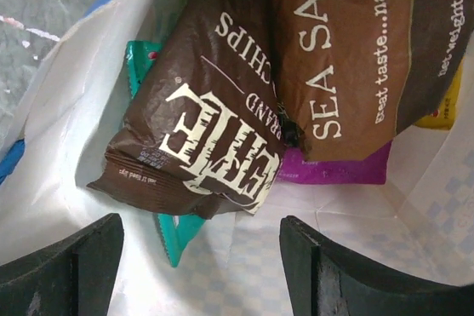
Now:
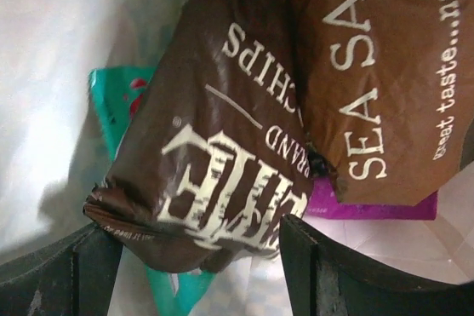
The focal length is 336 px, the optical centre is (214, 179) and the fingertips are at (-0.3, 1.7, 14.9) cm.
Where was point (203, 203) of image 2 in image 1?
[193, 144]
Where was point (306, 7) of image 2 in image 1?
[282, 2]
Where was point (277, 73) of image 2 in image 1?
[256, 52]
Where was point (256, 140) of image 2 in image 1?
[239, 103]
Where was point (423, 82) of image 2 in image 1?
[365, 61]
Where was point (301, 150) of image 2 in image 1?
[274, 116]
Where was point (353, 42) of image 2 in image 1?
[315, 30]
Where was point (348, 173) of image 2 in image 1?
[312, 134]
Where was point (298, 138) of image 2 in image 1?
[271, 105]
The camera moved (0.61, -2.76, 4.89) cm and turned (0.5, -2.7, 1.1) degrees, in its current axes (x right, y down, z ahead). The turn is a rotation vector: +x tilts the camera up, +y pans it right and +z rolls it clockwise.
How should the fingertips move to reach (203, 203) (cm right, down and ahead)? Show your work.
Same point in image 1: (193, 144)
Lens distortion: small
Corrected for the turn = (193, 144) rotated by (-0.5, 2.7, -1.1) degrees = (208, 147)
Shift in y = 147 − 203 = -56 px
Pixels from centre = 147 − 179 = -32 px
Depth = (focal length × move down − pixels from centre × move ahead) ÷ shift = (336 × (-2.76) − (-32) × 4.89) ÷ (-56) = (-927.36 − (-156.48)) ÷ (-56) = -770.88 ÷ (-56) = 13.8 cm
Right of the camera = (x − centre x) × depth ÷ focal length = (203 − 214) × 13.8 ÷ 336 = -0.5 cm
Down from the camera = (y − centre y) × depth ÷ focal length = (203 − 179) × 13.8 ÷ 336 = 1.0 cm
Offset = (right, down, depth) − fingertips = (-0.5, 1.0, 13.8) − (-0.3, 1.7, 14.9) = (-0.2, -0.7, -1.1) cm
Would closing now pinch that exact spot? maybe
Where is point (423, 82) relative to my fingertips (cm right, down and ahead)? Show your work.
Same point in image 1: (365, 61)
Lens distortion: small
Corrected for the turn = (365, 61) rotated by (-0.5, 2.7, -1.1) degrees = (382, 59)
Shift in x = 382 − 423 = -41 px
Pixels from centre = 382 − 214 = 168 px
Depth = (focal length × move right − pixels from centre × move ahead) ÷ shift = (336 × 0.61 − 168 × 4.89) ÷ (-41) = (204.96 − 821.52) ÷ (-41) = -616.56 ÷ (-41) = 15.0 cm
Right of the camera ≈ 9.5 cm
Down from the camera ≈ -4.4 cm
Offset = (right, down, depth) − fingertips = (9.5, -4.4, 15.0) − (-0.3, 1.7, 14.9) = (9.8, -6.1, 0.1) cm
Would closing now pinch that exact spot? no
